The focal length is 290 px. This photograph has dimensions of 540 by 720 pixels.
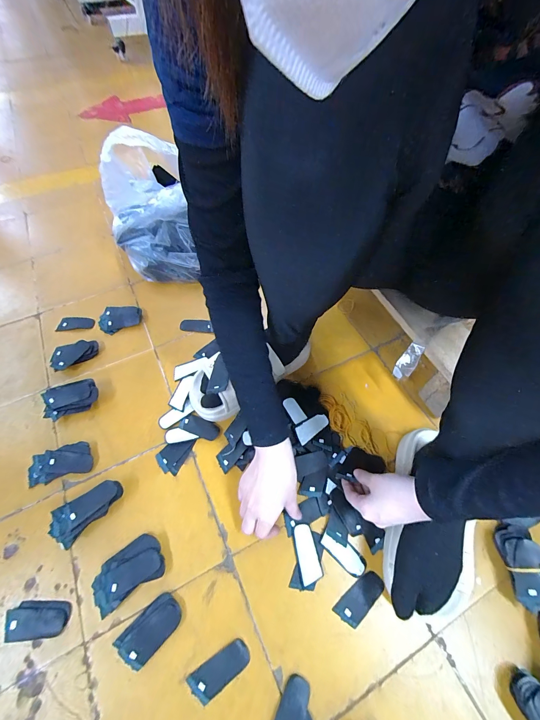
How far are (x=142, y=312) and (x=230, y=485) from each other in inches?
16.01

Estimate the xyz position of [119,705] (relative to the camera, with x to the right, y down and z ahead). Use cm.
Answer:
(-17.3, 39.8, 33.5)

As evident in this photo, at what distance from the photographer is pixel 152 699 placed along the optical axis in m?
0.339

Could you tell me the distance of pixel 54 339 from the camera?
1.937 ft

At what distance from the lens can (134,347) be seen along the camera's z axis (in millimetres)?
598

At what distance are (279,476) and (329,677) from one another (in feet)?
0.787

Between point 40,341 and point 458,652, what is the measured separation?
85.0cm

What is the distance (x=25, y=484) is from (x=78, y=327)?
30.9 centimetres

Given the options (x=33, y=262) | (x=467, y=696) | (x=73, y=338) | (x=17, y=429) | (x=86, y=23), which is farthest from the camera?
(x=86, y=23)

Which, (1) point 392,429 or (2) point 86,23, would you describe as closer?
(1) point 392,429

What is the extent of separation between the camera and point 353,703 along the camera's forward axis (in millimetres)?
342

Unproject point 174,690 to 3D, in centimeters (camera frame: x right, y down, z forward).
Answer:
(-11.2, 38.9, 34.3)

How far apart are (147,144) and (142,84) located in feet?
4.456

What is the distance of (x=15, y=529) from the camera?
0.425 metres

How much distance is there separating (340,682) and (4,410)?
2.157 ft

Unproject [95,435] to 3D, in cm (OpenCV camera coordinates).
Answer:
(-29.8, 13.0, 49.7)

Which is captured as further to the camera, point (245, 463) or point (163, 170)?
point (163, 170)

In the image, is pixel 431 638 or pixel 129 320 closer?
pixel 431 638

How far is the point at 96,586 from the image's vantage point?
388 mm

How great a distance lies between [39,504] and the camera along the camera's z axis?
1.455ft

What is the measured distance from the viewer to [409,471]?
444 millimetres

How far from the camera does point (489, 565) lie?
416 millimetres

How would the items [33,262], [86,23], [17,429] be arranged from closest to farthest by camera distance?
[17,429] → [33,262] → [86,23]
